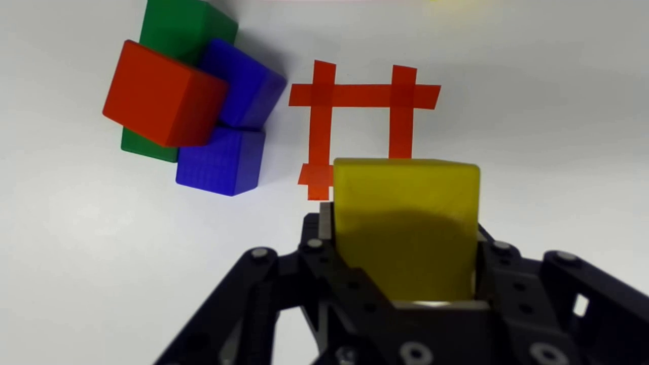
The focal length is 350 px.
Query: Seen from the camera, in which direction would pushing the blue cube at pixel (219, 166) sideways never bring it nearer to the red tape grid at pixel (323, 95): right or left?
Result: left
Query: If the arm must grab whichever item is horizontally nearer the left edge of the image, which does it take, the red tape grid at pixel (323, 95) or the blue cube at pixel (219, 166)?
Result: the blue cube
